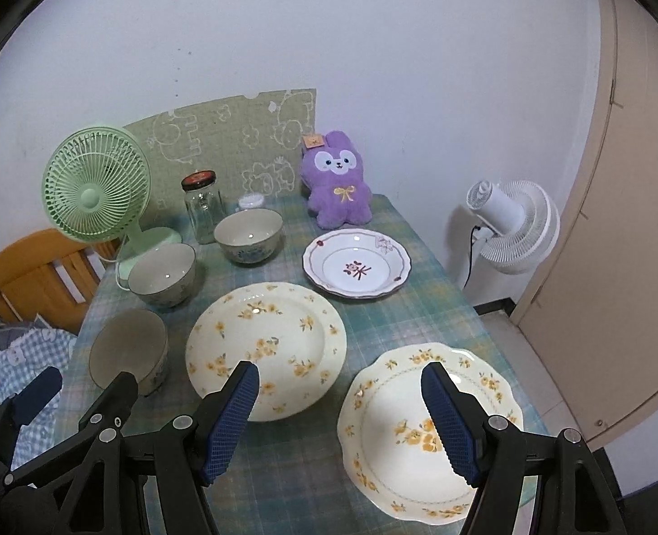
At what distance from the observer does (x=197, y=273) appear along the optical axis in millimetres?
477

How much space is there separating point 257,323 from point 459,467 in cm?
34.5

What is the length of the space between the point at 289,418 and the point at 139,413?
208 millimetres

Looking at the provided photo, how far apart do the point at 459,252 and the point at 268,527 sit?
99.0 cm

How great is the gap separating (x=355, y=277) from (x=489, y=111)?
64.4 cm

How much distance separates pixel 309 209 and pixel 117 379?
0.574 metres

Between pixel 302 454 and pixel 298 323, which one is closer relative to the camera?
pixel 302 454

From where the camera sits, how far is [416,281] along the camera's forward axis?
45.5 centimetres

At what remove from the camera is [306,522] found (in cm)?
18.7

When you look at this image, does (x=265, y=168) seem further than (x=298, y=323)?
Yes

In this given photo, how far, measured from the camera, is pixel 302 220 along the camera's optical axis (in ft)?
1.979

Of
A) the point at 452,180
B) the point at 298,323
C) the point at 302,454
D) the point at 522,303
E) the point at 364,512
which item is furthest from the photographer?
the point at 522,303

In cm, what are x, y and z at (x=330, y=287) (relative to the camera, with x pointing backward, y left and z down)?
(-40.4, -0.2, 2.9)

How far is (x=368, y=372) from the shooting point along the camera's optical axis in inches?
11.40

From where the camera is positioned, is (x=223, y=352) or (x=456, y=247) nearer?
(x=223, y=352)

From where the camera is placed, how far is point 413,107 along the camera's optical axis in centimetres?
58.8

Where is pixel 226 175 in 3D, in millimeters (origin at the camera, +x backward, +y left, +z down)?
(-600, 240, -219)

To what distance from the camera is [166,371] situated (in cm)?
29.1

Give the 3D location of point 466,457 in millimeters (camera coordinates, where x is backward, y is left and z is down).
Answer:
(-60, -40, 55)

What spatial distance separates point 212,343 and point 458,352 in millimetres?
314

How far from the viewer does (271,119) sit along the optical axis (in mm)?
546

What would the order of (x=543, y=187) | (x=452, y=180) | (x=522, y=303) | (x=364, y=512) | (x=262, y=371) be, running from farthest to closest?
(x=522, y=303)
(x=543, y=187)
(x=452, y=180)
(x=262, y=371)
(x=364, y=512)

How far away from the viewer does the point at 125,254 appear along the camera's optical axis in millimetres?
499
